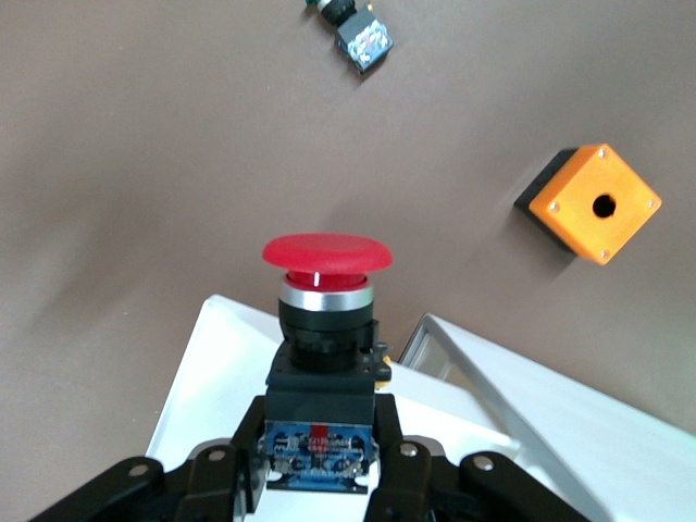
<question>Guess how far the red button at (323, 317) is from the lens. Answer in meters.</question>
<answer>0.121 meters</answer>
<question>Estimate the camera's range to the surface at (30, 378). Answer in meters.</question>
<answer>0.420 meters</answer>
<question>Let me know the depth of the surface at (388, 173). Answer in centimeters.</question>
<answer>39.9 centimeters</answer>
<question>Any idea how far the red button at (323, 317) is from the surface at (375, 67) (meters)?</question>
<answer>0.322 meters</answer>
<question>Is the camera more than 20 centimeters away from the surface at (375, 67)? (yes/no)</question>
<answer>Yes</answer>
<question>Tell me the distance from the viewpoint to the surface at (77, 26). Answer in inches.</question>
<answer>14.1 inches</answer>
